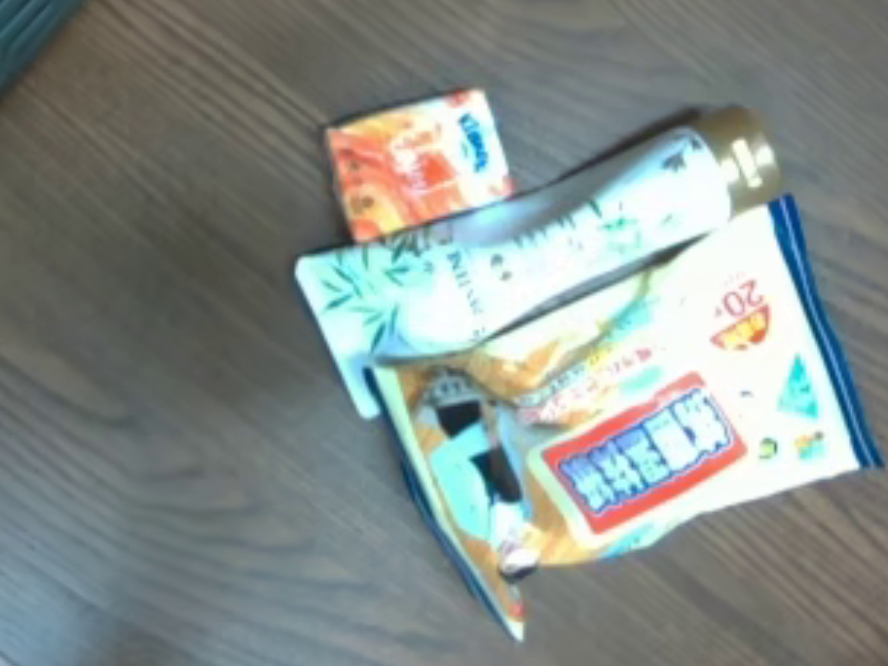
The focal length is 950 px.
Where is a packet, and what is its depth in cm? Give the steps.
Position in the image: (419, 156)
Opposite edges: (338, 186), (497, 138)
Apparent span = √((497 - 338)² + (186 - 138)²) = 166 px
True span ≈ 7.3 cm
Depth = focal length · true span / apparent span = 950 · 7.3 / 166 = 41.8 cm
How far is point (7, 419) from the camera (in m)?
0.426
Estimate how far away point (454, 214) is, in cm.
41.6
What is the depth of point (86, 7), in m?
0.433
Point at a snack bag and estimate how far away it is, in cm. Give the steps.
Position in the image: (647, 407)
Opposite edges: (425, 513), (834, 340)
Apparent span = √((834 - 425)² + (513 - 340)²) = 444 px
True span ≈ 20.2 cm
Depth = focal length · true span / apparent span = 950 · 20.2 / 444 = 43.2 cm
